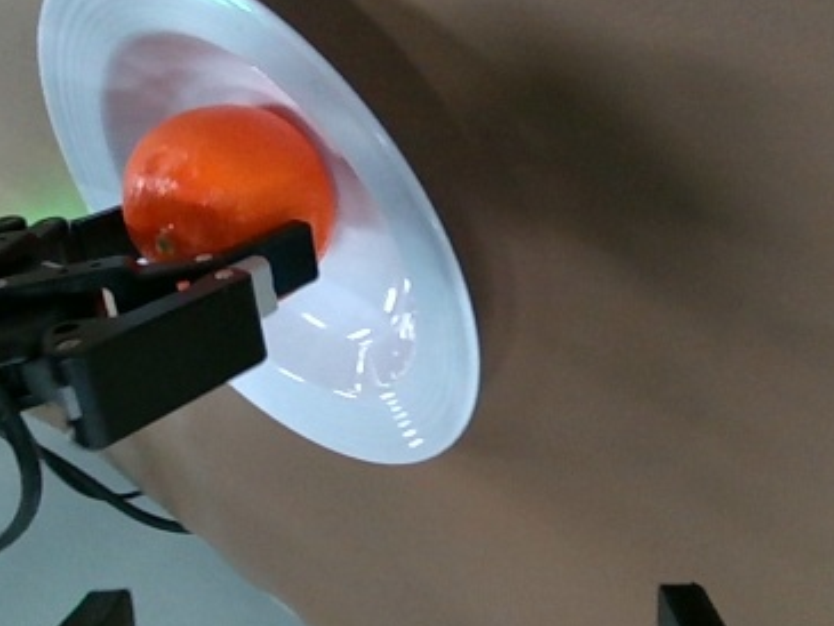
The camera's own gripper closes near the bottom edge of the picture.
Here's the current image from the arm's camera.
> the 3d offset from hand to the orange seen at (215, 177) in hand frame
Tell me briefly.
That's 2.6 inches left, 3.1 inches up and 5.1 inches forward.
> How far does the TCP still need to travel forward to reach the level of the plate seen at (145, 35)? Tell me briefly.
6.2 inches more.
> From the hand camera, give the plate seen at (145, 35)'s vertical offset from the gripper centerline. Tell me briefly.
About 5.0 inches up.
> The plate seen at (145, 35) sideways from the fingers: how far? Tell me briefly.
From here, 3.8 inches left.
